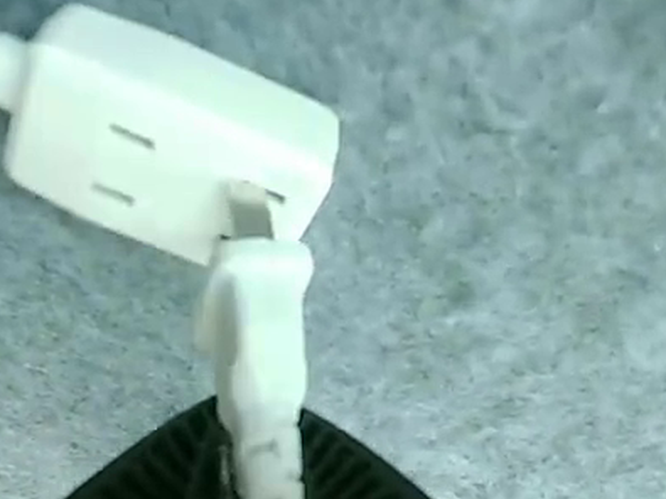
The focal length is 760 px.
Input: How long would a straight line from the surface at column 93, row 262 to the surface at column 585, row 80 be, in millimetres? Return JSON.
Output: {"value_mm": 99}
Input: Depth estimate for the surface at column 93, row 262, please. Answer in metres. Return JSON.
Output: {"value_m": 0.155}
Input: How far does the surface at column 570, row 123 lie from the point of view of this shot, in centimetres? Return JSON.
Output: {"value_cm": 12.8}
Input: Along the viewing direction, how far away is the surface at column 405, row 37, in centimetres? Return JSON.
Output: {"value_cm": 12.0}
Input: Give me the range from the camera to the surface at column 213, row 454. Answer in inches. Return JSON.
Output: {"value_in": 4.3}
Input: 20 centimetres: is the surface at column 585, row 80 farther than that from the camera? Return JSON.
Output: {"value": false}
